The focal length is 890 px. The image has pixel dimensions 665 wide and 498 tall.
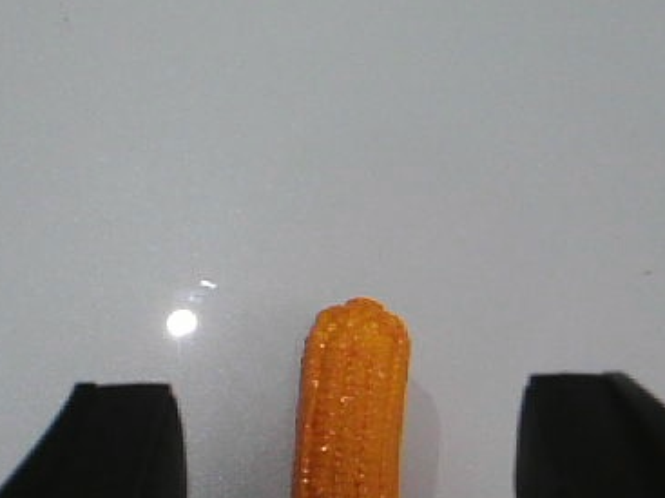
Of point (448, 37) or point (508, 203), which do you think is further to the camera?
point (448, 37)

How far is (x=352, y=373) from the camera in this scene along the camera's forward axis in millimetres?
361

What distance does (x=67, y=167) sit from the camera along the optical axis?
0.486 meters

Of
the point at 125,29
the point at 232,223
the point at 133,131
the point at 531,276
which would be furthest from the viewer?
the point at 125,29

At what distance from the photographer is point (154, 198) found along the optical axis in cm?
47.0

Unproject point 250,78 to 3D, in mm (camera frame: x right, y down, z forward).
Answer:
(-48, -99, 516)

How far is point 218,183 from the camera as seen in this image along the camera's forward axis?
0.473m

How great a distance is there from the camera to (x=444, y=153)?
47.5cm

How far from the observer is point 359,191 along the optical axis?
1.525ft

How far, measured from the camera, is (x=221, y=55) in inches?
20.79

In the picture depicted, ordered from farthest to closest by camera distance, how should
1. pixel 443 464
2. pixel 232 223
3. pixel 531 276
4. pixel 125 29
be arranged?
pixel 125 29
pixel 232 223
pixel 531 276
pixel 443 464

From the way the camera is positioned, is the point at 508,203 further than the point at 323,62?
No

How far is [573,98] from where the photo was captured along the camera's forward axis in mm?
491

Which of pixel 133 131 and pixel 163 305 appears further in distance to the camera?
pixel 133 131

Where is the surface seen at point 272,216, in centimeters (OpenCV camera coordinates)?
(-3.1, -1.7, 45.8)

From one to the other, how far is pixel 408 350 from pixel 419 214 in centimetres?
9.6

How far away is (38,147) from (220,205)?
114 millimetres

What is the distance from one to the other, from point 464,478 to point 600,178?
6.93 inches

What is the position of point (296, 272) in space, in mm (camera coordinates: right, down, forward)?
(-18, 11, 438)

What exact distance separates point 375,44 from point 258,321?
19.5cm

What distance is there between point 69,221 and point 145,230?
0.137 ft

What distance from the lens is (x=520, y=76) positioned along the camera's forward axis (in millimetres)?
503

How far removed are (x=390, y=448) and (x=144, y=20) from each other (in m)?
0.328
